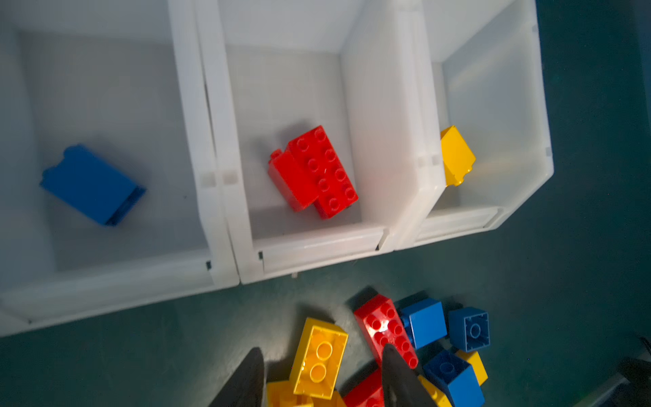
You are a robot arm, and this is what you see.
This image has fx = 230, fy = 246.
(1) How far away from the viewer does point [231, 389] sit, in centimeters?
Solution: 6.9 centimeters from the camera.
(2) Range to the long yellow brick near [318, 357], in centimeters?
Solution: The depth is 17.8 centimeters.
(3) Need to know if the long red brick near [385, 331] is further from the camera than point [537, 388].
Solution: no
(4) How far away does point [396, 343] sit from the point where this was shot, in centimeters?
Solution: 20.3 centimeters.
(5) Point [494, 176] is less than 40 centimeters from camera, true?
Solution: yes
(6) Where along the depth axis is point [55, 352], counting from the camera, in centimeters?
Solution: Roughly 14.6 centimeters.
